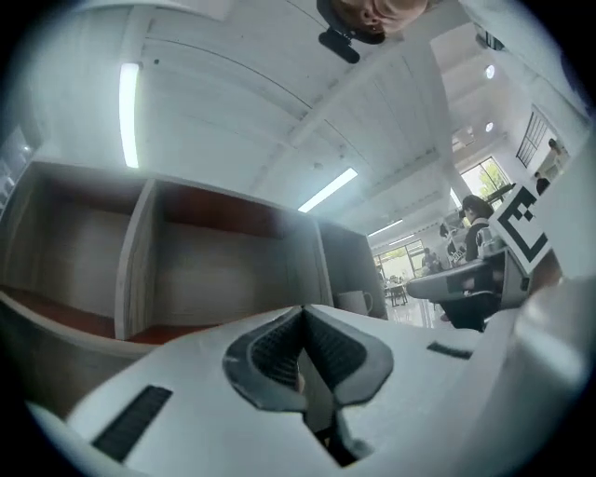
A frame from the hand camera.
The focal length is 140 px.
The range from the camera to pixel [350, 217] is 3.7 meters.
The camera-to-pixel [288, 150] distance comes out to 1.6 meters.
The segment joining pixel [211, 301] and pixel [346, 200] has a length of 3.3 meters.
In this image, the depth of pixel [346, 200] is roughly 3.1 meters.
